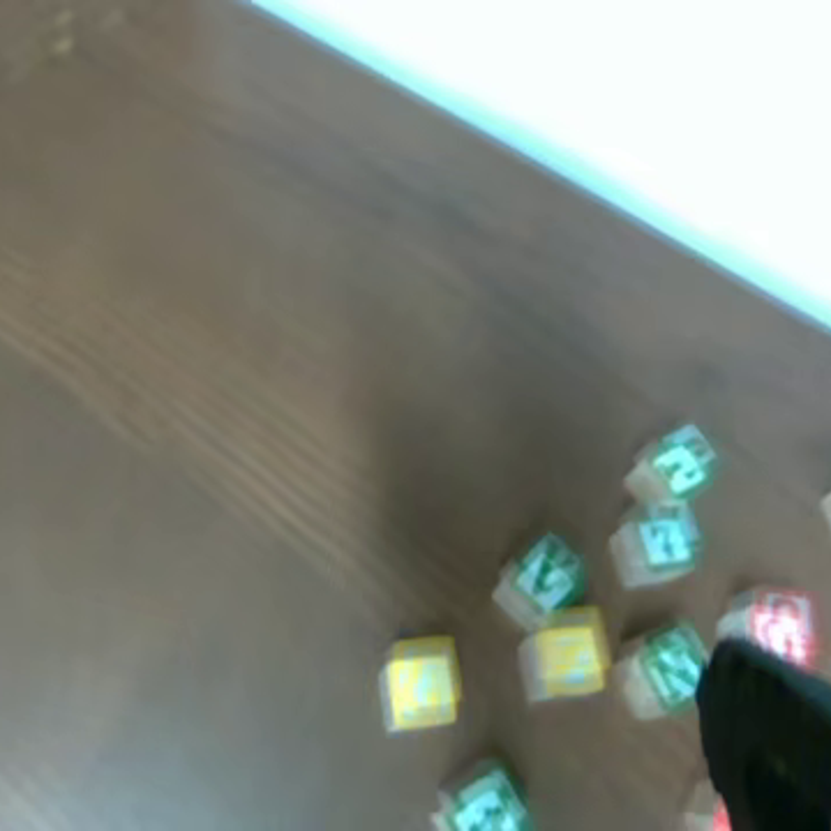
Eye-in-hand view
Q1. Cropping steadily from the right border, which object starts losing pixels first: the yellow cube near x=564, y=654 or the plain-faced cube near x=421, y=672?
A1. the yellow cube

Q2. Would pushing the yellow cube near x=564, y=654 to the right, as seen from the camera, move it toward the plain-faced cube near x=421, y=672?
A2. no

